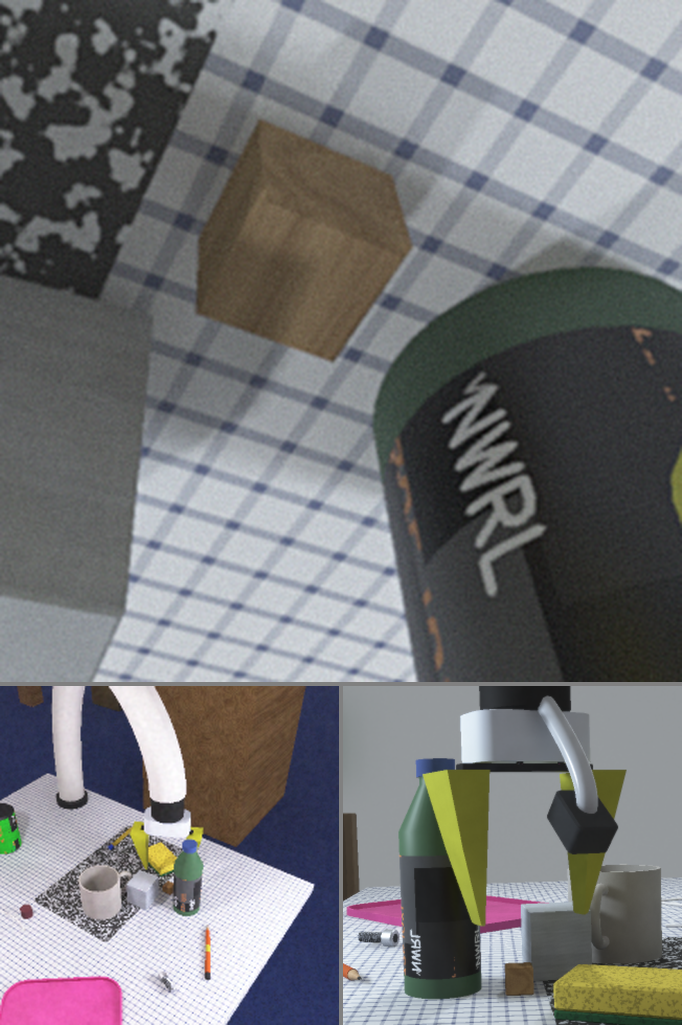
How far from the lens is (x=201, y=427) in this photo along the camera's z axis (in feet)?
0.534

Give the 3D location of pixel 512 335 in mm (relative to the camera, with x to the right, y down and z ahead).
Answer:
(25, -1, 140)

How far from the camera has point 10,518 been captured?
0.104 metres

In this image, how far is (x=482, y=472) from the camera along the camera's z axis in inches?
4.94

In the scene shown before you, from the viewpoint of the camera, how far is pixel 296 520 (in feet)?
0.593

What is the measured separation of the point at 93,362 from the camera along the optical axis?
130 mm

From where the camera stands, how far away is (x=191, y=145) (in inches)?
5.07

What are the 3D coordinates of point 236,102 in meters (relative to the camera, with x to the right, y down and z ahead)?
(-0.014, -0.032, 0.126)

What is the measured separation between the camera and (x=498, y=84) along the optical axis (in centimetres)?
12.9

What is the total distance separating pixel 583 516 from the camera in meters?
0.113

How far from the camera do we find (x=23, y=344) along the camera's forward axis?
0.127 m

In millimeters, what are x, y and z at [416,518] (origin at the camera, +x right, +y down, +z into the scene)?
(11, 25, 134)
